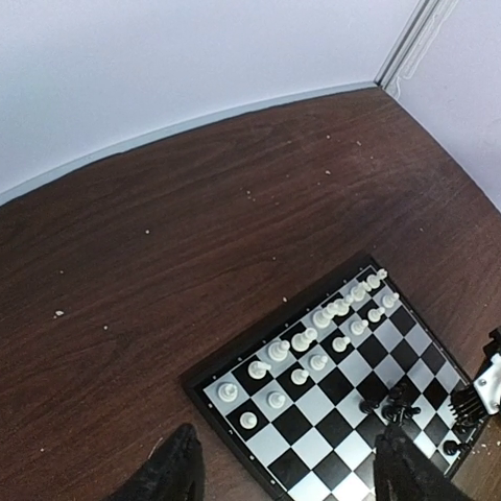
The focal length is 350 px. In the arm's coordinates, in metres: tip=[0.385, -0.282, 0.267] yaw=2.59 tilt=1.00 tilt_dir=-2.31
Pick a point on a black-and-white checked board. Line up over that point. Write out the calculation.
Black-and-white checked board: pixel (308, 451)
Where the gripper would land: (216, 449)
Error right in the image ≈ 0.089 m
Error up in the image ≈ 0.001 m
Image right, in the arm's axes = (cos(yaw), sin(yaw)) = (cos(2.59), sin(2.59)) = (-0.852, 0.524)
Image up, in the arm's axes = (-sin(yaw), cos(yaw)) = (-0.524, -0.852)
Move = error right × image right + error up × image up = 0.089 × (-0.852, 0.524) + 0.001 × (-0.524, -0.852) = (-0.076, 0.046) m
Target = tip + move = (0.385, -0.282) + (-0.076, 0.046) = (0.309, -0.236) m
Length of the move = √((-0.076)² + 0.046²) = 0.089 m
Lined up before moving (within 0.02 m)? 0.089 ≥ 0.02, so no
